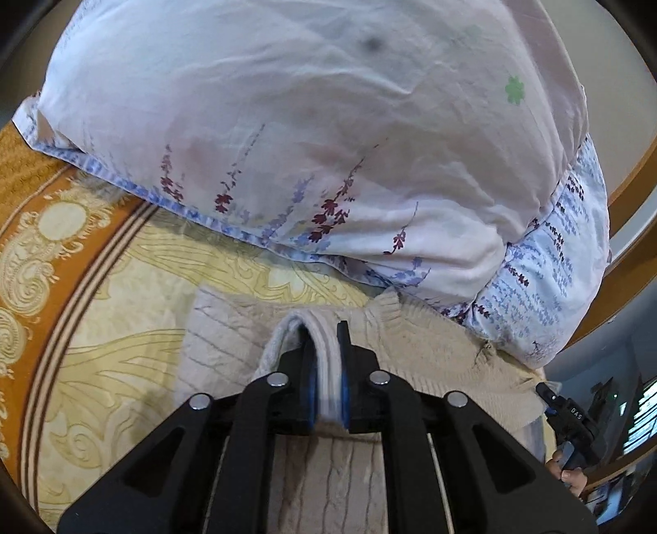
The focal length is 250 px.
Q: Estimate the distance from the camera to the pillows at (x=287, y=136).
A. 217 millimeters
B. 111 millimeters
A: B
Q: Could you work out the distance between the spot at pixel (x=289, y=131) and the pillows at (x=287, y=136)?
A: 3 millimeters
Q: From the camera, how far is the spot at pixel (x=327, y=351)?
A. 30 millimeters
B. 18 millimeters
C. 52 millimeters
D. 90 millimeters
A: D
